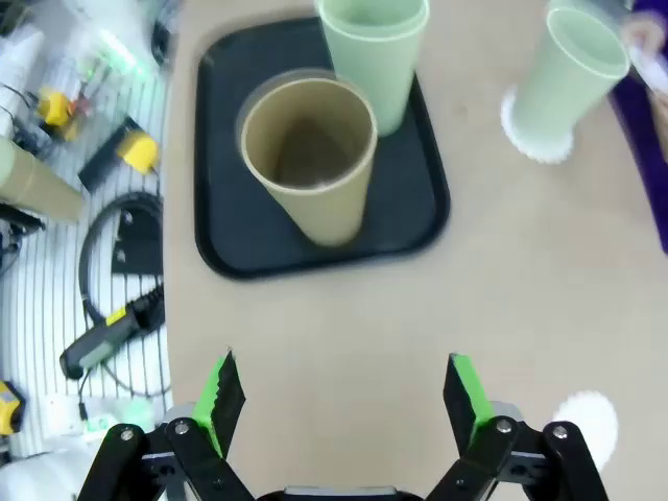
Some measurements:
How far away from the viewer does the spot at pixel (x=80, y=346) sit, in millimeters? The camera is 482 millimeters from the spot at pixel (x=80, y=346).
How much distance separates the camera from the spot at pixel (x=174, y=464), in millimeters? It's 91 millimeters away.
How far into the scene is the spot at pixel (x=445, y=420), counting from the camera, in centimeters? Maybe 33.0 centimeters.
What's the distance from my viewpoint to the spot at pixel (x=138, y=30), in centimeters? I'd say 55.9 centimeters.
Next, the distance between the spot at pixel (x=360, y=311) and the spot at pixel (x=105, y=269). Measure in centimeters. ~45.1 centimeters
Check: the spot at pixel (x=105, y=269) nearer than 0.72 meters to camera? Yes
